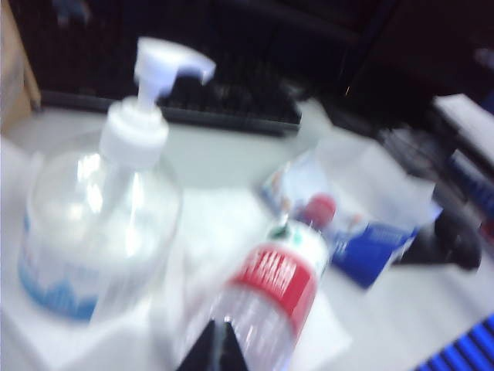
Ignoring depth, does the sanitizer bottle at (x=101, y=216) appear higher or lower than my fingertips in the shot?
higher
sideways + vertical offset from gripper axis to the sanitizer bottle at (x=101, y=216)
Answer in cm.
6.8 cm left / 2.0 cm down
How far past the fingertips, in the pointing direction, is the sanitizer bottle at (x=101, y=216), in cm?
8.3 cm
